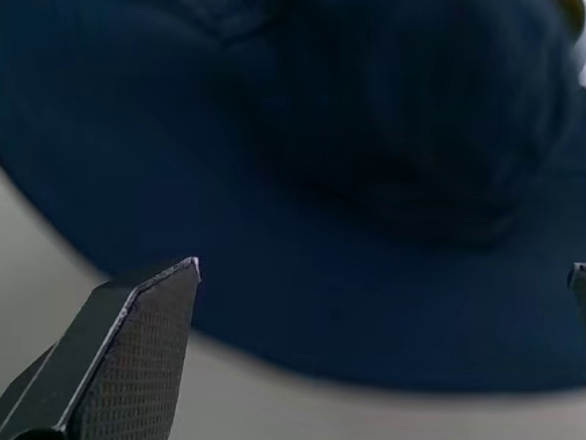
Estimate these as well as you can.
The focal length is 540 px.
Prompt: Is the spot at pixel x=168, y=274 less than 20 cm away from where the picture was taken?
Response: yes

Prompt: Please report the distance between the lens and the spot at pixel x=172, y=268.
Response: approximately 9.7 cm

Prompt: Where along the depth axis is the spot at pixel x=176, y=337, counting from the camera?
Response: approximately 9.5 cm

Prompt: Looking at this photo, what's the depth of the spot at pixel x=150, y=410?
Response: approximately 8.0 cm

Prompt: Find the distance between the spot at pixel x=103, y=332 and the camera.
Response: approximately 7.0 cm

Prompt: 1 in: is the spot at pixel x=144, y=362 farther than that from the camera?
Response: yes

